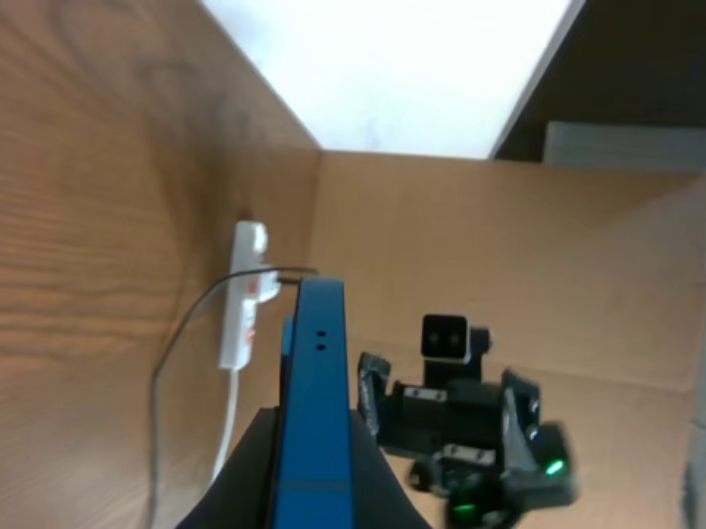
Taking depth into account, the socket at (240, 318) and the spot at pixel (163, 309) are 6.4 inches apart.
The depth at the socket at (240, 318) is 25.3 inches.
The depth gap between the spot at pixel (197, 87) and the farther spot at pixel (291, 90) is 9.0 inches.
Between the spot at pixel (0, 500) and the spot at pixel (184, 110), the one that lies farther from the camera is the spot at pixel (184, 110).
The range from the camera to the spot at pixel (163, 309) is 19.2 inches.
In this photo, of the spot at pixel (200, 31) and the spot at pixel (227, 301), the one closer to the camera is the spot at pixel (200, 31).
